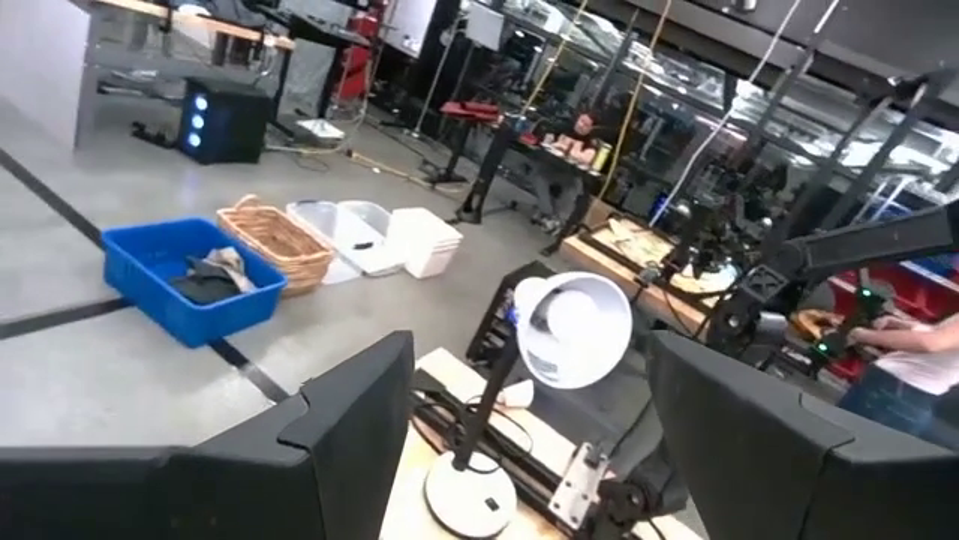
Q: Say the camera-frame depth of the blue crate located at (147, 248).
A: About 198.8 centimeters.
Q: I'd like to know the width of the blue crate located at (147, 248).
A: About 61.5 centimeters.
